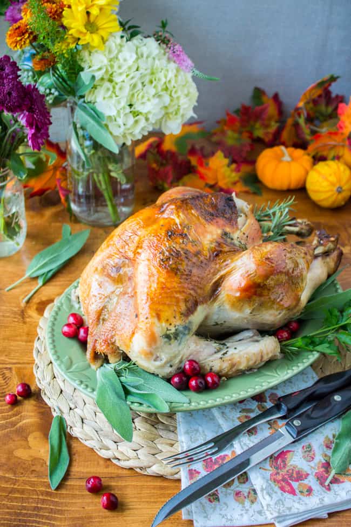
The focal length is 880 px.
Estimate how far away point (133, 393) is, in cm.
97.4
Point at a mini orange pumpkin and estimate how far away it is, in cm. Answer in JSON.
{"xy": [283, 167], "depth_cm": 148.6}
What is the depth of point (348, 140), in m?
1.492
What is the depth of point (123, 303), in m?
0.993
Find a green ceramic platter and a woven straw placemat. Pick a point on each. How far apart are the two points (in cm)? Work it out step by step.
Green ceramic platter: pixel (225, 391), depth ≈ 97.7 cm
Woven straw placemat: pixel (143, 424), depth ≈ 99.3 cm
Gap across the image ≈ 10.0 cm
Depth gap = 99.3 - 97.7 = 1.6 cm
Distance = √(gap across the image² + depth gap²) = √(10.0² + 1.6²) = 10.1 cm
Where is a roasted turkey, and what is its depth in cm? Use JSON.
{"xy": [197, 286], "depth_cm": 99.5}
